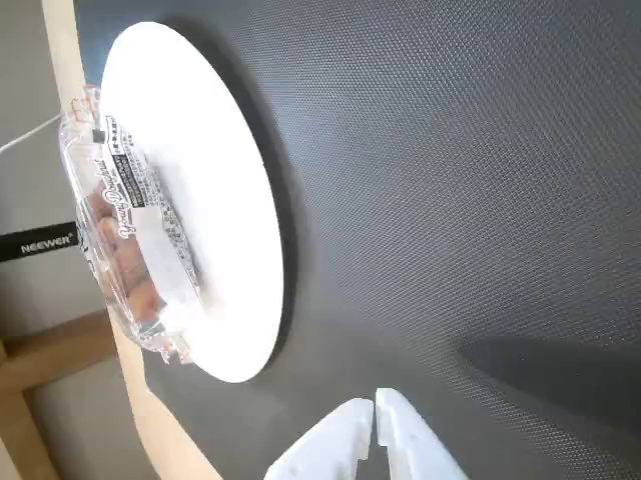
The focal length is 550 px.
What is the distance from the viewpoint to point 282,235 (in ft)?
0.584

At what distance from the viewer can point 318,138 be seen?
15.5 cm

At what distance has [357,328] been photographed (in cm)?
16.9

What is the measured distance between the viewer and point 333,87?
0.477ft

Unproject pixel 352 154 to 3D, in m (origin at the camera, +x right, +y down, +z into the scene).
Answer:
(-0.002, -0.022, 0.149)

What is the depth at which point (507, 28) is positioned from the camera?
108mm

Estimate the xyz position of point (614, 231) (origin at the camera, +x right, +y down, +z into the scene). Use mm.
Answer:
(53, -1, 104)

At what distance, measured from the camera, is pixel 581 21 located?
0.096 m

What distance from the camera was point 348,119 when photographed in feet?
0.477

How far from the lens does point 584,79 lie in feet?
0.329

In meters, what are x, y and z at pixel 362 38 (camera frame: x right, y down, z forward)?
(0.000, -0.051, 0.134)

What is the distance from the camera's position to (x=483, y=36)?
11.3 centimetres
